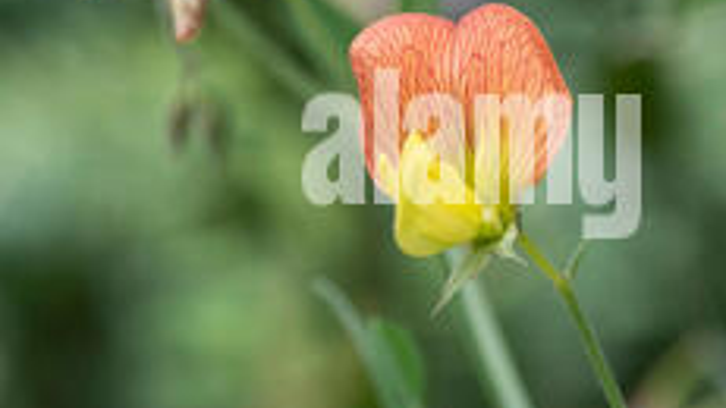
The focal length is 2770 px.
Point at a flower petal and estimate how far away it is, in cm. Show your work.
Pixel: (517, 89)
Edges: (488, 4), (532, 183)
Apparent span = sqrt((532 - 488)**2 + (183 - 4)**2) = 184 px
Physical span ~ 1.4 cm
Distance from the camera = focal length * physical span / apparent span = 2770 * 1.4 / 184 = 21.1 cm
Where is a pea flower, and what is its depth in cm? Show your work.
Pixel: (457, 120)
Edges: (454, 246), (466, 14)
Apparent span = sqrt((466 - 454)**2 + (246 - 14)**2) = 232 px
Physical span ~ 1.8 cm
Distance from the camera = focal length * physical span / apparent span = 2770 * 1.8 / 232 = 21.5 cm
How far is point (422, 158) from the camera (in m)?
0.21
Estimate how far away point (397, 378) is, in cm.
24.1
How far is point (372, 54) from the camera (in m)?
0.21
